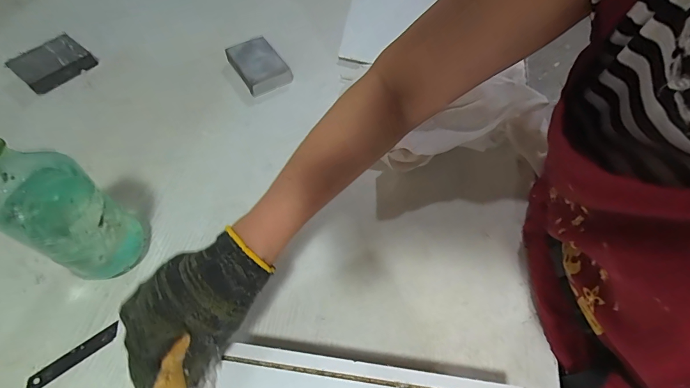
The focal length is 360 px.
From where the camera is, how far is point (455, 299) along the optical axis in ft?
1.355

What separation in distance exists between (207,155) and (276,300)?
234 mm

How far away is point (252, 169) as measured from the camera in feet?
1.676

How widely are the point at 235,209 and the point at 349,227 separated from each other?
0.507 ft

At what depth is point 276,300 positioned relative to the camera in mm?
406

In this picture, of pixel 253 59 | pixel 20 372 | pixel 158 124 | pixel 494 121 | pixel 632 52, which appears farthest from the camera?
pixel 253 59

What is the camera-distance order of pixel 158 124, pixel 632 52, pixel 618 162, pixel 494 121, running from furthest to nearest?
1. pixel 158 124
2. pixel 494 121
3. pixel 618 162
4. pixel 632 52

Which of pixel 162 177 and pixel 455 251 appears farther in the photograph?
pixel 162 177

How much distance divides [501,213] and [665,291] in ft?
0.915

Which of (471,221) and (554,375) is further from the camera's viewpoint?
(471,221)

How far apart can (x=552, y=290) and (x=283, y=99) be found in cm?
45.7

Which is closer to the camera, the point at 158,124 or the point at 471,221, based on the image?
the point at 471,221

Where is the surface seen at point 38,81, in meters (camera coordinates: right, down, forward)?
(-0.472, -0.173, 0.563)

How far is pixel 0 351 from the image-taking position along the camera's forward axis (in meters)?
0.373

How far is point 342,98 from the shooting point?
341mm

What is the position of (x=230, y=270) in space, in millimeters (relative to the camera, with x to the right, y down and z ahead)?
(-92, 61, 292)

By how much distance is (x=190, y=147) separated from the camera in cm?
51.6

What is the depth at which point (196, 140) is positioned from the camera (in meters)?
0.521

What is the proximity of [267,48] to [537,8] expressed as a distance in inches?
18.62

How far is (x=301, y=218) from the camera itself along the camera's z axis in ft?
1.066

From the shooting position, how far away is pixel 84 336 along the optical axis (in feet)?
1.261

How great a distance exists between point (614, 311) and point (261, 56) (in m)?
0.563

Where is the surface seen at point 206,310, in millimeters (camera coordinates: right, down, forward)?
(-107, 90, 280)
